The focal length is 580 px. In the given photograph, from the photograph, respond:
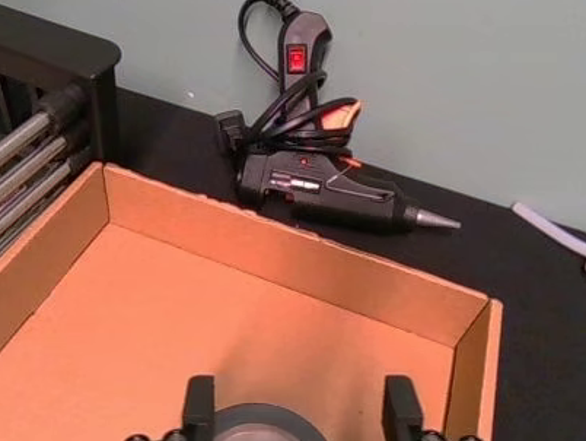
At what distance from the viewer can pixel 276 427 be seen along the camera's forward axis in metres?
0.209

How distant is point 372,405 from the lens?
25.1 centimetres

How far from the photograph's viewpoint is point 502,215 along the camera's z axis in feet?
1.158

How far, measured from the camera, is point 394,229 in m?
0.326

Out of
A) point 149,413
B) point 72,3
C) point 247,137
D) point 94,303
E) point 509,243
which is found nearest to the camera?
point 149,413

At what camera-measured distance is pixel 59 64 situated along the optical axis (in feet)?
0.839

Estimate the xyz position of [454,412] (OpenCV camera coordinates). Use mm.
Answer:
(68, 81, 243)

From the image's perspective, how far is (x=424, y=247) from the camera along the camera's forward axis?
326 mm

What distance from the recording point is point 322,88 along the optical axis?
34.5 cm

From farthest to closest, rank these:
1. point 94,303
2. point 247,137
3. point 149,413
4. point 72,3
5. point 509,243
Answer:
point 72,3
point 509,243
point 247,137
point 94,303
point 149,413

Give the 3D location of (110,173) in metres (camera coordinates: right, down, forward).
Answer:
(-0.090, -0.023, 0.282)

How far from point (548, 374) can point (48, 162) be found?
256mm

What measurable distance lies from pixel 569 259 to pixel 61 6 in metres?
0.356

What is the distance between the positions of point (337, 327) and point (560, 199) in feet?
0.534

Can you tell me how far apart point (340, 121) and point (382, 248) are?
7.4 cm

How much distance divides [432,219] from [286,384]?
0.129 m

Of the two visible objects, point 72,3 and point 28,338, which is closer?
point 28,338

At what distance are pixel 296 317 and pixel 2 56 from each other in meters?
0.187

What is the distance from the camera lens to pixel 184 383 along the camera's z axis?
24.6 cm

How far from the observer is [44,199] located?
0.268 meters

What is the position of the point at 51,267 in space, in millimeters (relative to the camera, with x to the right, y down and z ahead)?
(-112, 22, 264)

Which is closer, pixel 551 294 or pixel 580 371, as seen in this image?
pixel 580 371

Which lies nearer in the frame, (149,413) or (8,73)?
(149,413)
